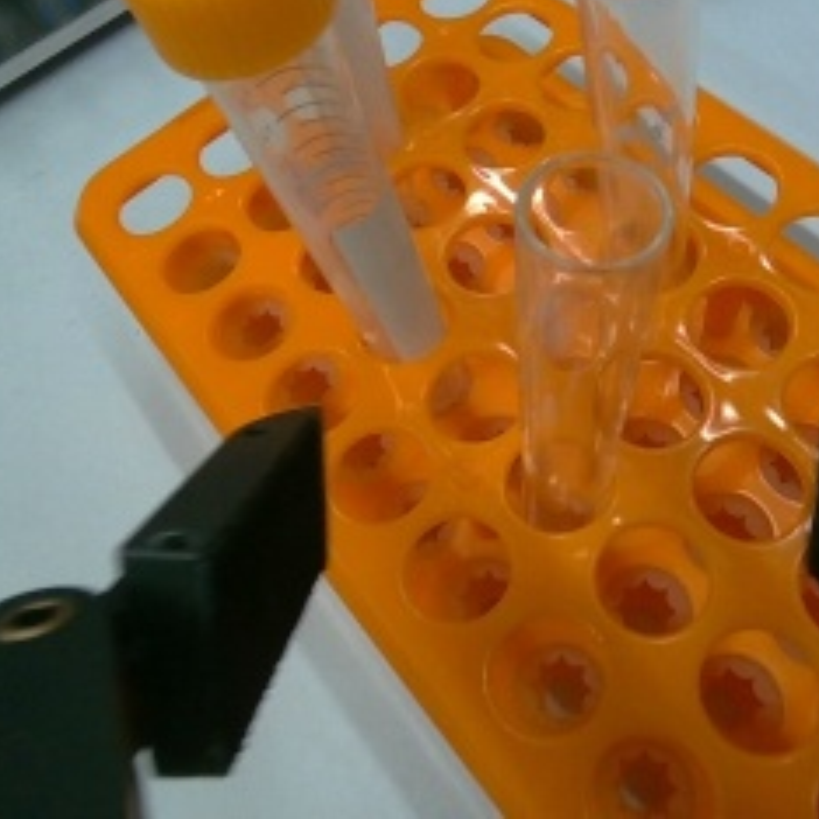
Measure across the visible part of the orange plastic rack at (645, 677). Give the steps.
Physical size ~ 12.5 cm
Edge pixels: (441, 727), (810, 165)
Apparent size = sqrt((810 - 441)**2 + (727 - 165)**2) = 672 px
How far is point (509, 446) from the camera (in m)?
0.134
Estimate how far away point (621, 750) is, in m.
0.113
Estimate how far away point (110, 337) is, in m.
0.218
